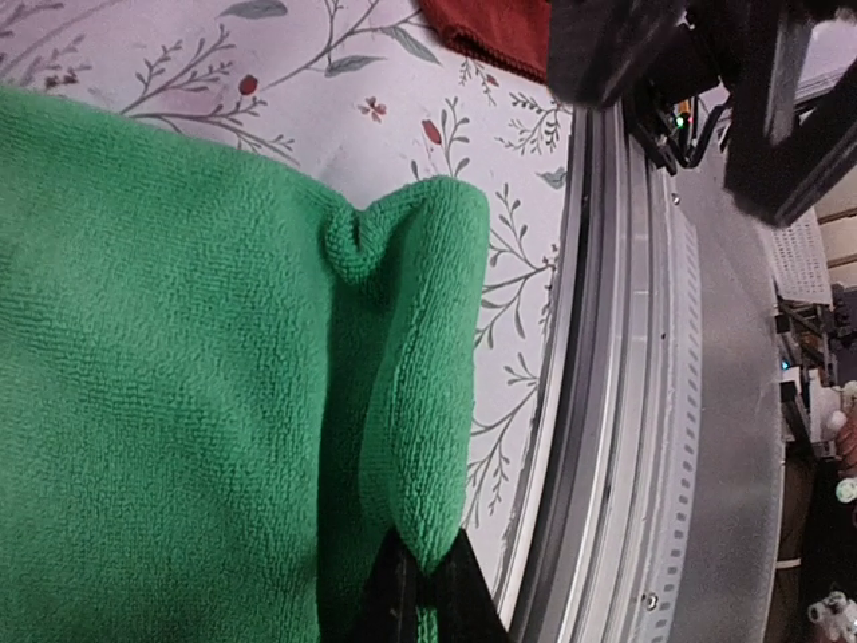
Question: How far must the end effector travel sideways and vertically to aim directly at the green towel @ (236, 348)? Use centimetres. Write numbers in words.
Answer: Left four centimetres; up four centimetres.

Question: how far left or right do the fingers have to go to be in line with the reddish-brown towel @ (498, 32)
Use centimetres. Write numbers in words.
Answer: Right four centimetres.

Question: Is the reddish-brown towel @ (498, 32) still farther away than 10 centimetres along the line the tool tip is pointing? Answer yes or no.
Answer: Yes.

